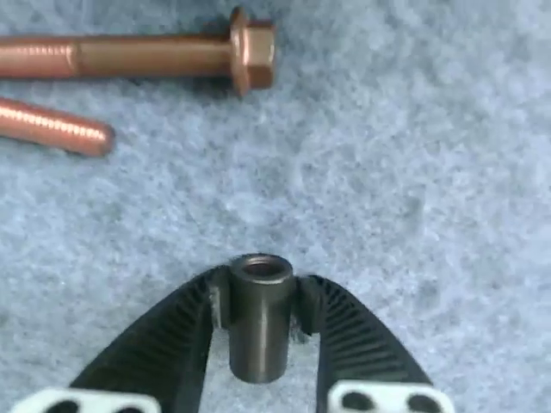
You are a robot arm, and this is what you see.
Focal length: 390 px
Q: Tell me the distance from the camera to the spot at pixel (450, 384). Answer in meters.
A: 0.152 metres
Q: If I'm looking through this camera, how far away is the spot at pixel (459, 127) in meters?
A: 0.124 metres
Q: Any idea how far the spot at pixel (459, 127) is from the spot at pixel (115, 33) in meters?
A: 0.106 metres
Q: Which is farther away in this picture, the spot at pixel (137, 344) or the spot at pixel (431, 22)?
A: The spot at pixel (431, 22)
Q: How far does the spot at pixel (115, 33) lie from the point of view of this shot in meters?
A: 0.110 metres
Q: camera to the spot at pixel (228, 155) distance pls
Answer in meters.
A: 0.123 metres
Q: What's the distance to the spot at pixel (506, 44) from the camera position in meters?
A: 0.117 metres
